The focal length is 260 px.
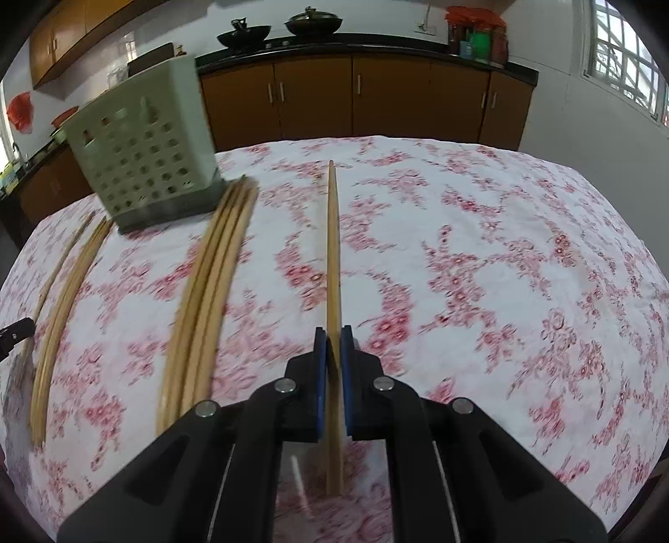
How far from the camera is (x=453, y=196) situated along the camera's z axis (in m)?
0.221

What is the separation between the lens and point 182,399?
10.7 cm

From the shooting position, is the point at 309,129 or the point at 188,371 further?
the point at 309,129

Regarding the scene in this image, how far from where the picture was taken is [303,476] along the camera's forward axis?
0.087m

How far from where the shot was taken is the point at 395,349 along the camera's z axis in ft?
0.418

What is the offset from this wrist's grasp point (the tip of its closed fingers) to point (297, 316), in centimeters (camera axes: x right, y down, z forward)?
(-2.1, -1.2, 1.3)

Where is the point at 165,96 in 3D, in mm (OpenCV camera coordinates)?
(-121, -128, 123)

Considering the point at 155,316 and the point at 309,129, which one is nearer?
the point at 155,316

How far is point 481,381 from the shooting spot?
0.110 meters

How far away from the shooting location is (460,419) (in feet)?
0.189

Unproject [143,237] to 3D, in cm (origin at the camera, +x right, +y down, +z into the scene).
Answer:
(-18.3, -3.4, 19.8)

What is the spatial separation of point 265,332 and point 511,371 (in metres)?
0.142

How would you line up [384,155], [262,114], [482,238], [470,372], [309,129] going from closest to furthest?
[470,372] < [482,238] < [384,155] < [262,114] < [309,129]

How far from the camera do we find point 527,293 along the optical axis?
144mm

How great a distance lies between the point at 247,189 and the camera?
233 millimetres

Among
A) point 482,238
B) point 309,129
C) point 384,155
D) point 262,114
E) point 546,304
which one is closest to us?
point 546,304

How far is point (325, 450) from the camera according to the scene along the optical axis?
0.313 feet

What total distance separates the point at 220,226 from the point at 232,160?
140 millimetres

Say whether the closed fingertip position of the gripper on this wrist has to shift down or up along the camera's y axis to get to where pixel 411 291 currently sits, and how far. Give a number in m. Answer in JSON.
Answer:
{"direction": "up", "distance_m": 0.025}

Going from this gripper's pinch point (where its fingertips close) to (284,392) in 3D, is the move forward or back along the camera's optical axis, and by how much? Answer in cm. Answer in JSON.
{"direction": "back", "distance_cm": 5.6}

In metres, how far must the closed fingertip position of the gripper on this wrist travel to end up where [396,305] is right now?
0.043

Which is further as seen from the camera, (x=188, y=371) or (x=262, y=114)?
(x=262, y=114)

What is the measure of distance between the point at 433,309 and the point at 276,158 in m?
0.240

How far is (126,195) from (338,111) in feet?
4.103

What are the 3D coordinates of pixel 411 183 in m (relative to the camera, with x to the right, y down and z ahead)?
(0.078, -0.088, 0.235)

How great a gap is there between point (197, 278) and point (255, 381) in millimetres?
84

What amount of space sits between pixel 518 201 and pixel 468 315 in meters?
0.183
